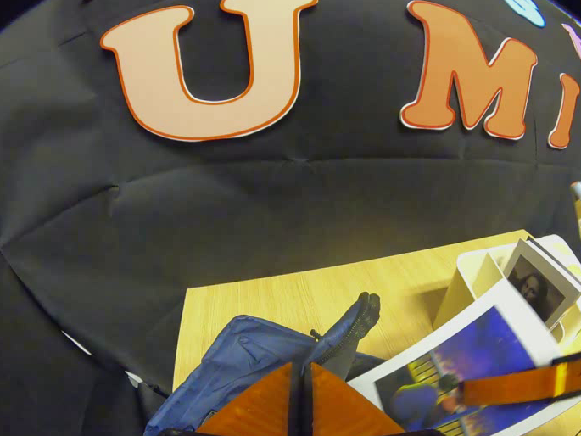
Distance of the blue schoolbag near x=236, y=359 from the lens?

14 inches

I want to know how far pixel x=159, y=240 is from the camera.

21 inches

From where the camera sits, does pixel x=317, y=242 lie nearer than pixel x=454, y=80?

nope

the camera and the rack near x=474, y=270 less than 40 inches apart?

yep

Camera distance of pixel x=355, y=145?

18 inches

Depth of pixel x=224, y=244 from the viewer?

22 inches

